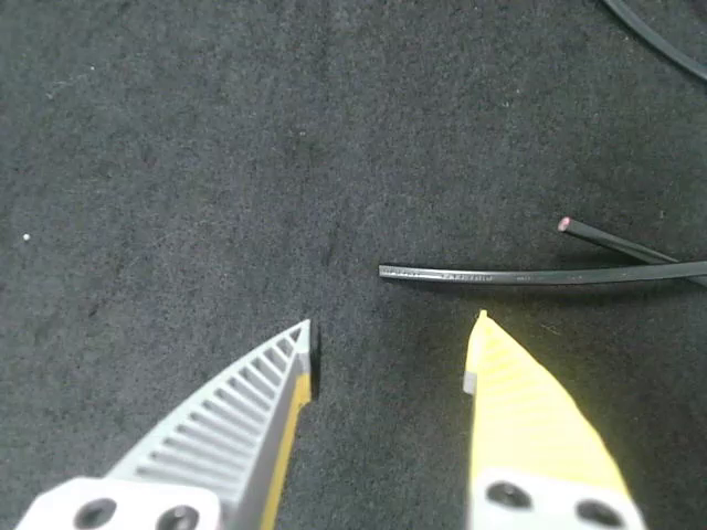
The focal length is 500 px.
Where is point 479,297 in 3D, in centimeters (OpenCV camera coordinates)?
(4.8, 1.3, 17.5)

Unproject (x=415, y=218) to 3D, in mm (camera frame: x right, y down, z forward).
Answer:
(26, -14, 176)

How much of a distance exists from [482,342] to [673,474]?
0.364 ft

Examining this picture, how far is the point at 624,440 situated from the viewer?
6.83 inches

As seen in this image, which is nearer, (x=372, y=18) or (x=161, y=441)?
(x=161, y=441)

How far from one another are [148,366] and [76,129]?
0.09m

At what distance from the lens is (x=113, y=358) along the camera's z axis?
6.84 inches

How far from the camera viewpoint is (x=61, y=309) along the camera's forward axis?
17.5cm

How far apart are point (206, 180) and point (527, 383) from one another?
124 millimetres

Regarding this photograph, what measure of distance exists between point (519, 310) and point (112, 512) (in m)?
0.14

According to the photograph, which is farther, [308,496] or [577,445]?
[308,496]

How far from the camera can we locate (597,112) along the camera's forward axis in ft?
0.58

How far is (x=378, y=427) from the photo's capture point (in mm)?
173

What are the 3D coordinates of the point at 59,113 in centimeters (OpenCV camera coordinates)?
(-9.9, -5.1, 17.7)

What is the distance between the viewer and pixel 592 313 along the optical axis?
0.574 ft

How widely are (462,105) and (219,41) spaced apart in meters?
0.09

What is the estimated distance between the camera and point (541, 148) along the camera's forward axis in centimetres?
17.7

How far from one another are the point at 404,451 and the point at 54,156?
0.522ft

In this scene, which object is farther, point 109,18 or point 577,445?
point 109,18

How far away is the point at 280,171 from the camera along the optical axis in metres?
0.18

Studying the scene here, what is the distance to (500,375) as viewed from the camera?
0.11 meters
